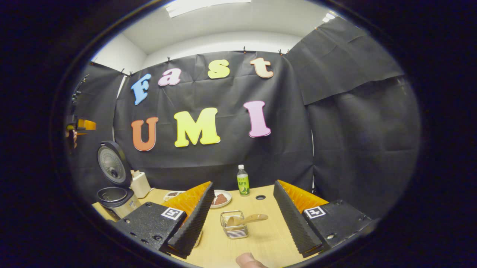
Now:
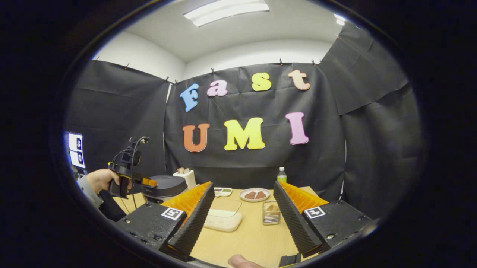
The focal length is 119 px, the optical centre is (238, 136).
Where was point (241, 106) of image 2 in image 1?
[194, 96]
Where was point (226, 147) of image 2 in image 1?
[176, 143]
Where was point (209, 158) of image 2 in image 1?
[160, 156]
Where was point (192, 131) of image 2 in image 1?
[141, 127]
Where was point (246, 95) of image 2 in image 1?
[201, 83]
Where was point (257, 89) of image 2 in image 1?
[213, 76]
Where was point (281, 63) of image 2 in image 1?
[244, 50]
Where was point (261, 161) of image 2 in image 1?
[217, 158]
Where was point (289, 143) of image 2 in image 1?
[248, 136]
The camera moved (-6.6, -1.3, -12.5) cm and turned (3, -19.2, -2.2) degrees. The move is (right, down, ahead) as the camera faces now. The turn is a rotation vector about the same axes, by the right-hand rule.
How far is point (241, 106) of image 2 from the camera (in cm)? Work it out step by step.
In image 1: (194, 96)
Lens distortion: too large to triangulate
Depth by eye ≈ 104.6 cm
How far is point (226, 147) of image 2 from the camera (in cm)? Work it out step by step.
In image 1: (176, 143)
Lens distortion: too large to triangulate
Depth by eye ≈ 101.7 cm
